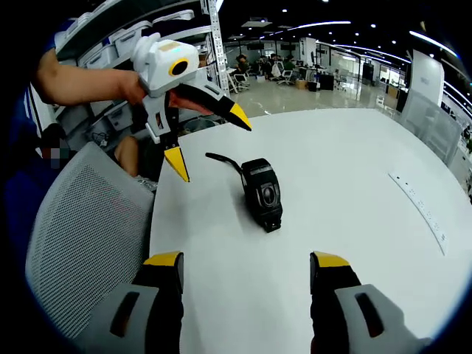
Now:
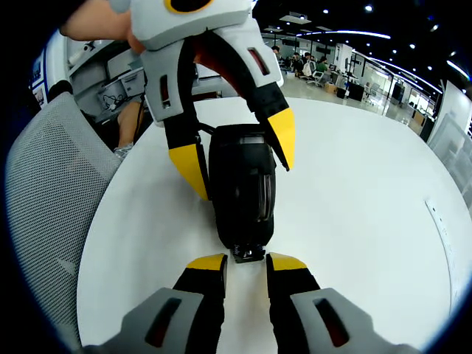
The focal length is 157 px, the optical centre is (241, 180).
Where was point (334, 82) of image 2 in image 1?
[304, 77]
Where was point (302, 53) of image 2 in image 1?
[268, 54]
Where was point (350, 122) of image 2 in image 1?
[320, 126]
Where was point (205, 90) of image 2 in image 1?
[188, 116]
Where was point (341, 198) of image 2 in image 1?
[317, 186]
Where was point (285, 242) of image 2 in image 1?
[289, 216]
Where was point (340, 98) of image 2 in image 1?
[312, 92]
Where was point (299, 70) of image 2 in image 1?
[268, 72]
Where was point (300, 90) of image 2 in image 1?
[273, 92]
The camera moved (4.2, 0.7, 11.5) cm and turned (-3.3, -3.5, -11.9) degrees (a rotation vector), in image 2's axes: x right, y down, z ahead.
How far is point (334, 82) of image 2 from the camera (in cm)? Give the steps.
Match in image 1: (304, 77)
Lens distortion: too large to triangulate
Depth ~ 326.6 cm
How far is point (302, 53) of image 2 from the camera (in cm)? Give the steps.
Match in image 1: (268, 54)
Lens distortion: too large to triangulate
Depth ~ 398.5 cm
